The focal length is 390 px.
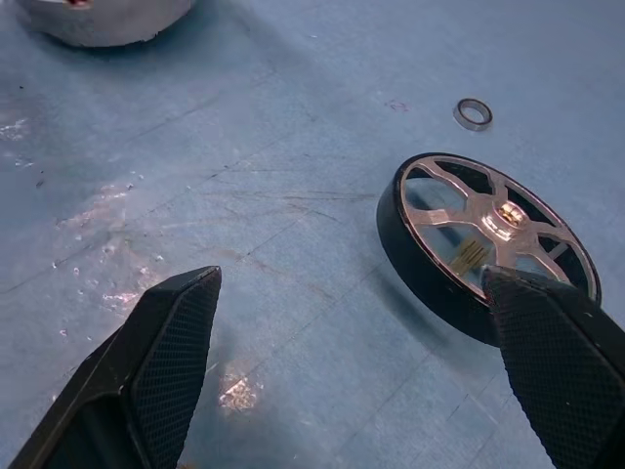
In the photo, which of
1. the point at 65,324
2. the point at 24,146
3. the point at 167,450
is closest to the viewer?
the point at 167,450

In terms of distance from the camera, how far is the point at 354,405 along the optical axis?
0.429ft

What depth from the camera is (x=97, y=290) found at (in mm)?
134

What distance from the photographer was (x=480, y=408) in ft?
0.452

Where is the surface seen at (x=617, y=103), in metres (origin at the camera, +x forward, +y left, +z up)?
(0.257, -0.209, 0.090)

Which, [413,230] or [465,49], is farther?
[465,49]

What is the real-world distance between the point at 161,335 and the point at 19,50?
7.55 inches

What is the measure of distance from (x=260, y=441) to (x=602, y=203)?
210 millimetres

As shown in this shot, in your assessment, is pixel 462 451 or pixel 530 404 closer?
pixel 530 404

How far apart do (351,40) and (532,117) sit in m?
0.120

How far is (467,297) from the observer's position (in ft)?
0.393

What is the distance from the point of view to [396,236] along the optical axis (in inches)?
5.26

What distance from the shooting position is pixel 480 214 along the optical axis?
0.145 metres

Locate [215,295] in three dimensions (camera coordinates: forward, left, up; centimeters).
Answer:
(10.1, 2.4, -1.6)

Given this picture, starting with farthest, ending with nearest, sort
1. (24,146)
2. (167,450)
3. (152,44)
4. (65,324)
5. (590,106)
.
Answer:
(590,106)
(152,44)
(24,146)
(65,324)
(167,450)

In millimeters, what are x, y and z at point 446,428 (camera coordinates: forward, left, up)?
(132, -48, -67)

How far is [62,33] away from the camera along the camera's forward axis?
0.181 m

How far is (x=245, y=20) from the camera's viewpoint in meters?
0.224

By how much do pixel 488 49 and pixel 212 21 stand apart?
181 mm

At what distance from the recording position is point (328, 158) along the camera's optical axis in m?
0.183

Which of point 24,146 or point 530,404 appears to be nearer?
point 530,404

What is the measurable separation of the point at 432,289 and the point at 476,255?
0.035 metres

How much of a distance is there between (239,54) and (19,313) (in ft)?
0.525
